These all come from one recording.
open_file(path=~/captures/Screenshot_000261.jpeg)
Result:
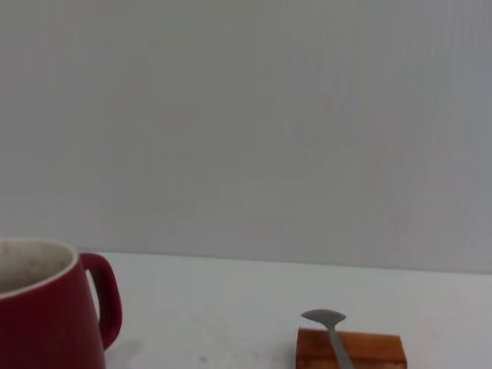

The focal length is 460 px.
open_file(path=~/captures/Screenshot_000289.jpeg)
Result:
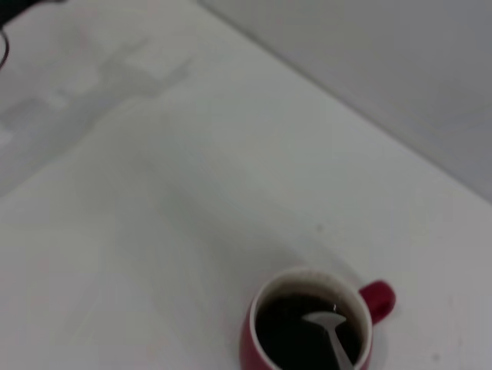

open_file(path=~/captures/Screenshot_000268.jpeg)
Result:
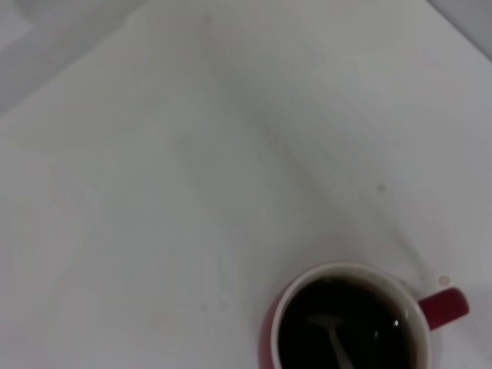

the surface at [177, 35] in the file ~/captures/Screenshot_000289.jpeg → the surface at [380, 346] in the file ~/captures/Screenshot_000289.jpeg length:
461 millimetres
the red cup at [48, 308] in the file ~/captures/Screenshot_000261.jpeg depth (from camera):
192 millimetres
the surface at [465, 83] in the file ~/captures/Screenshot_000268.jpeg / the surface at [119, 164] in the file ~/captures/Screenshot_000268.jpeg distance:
286 millimetres
